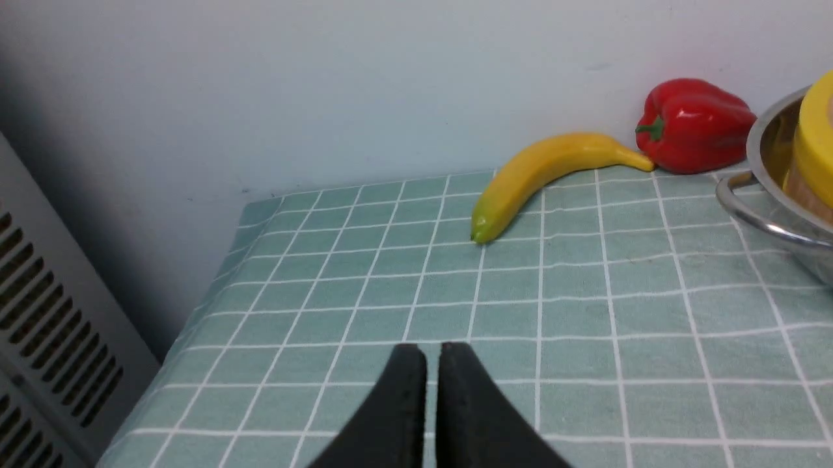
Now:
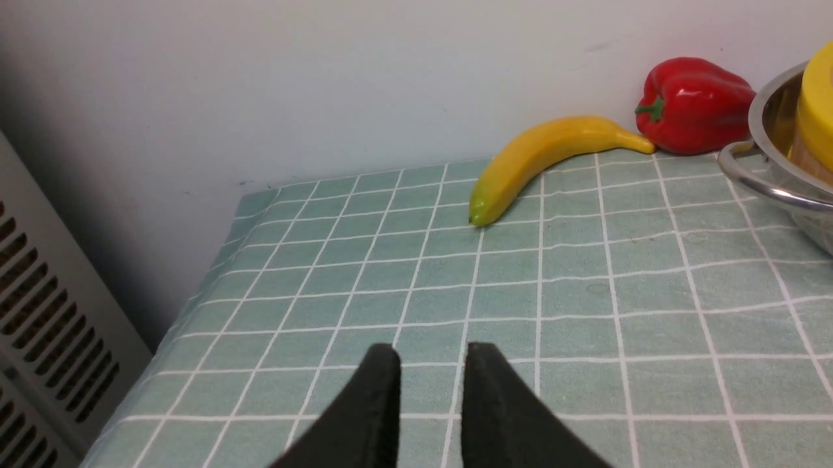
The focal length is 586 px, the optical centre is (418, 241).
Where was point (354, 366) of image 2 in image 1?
[359, 381]
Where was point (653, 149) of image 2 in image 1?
[652, 167]
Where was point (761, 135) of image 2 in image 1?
[758, 165]
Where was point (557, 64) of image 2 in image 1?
[559, 82]
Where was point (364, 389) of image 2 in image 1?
on the gripper
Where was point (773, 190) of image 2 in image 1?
[768, 225]
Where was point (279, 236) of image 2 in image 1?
[283, 248]
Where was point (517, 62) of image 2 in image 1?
[520, 79]
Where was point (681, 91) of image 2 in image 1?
[681, 112]
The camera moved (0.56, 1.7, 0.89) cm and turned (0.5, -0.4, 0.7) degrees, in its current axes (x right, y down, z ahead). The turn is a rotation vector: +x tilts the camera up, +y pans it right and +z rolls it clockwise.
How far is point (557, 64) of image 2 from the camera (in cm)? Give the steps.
Same point in image 1: (559, 82)
Lens distortion: small
Without the rotation = (559, 82) rotated by (-0.5, 0.4, -0.7) degrees = (561, 85)
Parallax in y = 85 - 64 = 21 px
Pixels from centre = 85 - 241 = -156 px
Depth = (focal length * move down - pixels from centre * move ahead) / parallax = (586 * 1.7 - (-156) * 0.89) / 21 = (996.2 - (-138.84)) / 21 = 1135.04 / 21 = 54.0 cm
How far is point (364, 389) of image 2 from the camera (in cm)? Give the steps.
Same point in image 1: it moves with the camera, so can't triangulate
Depth: about 9.4 cm
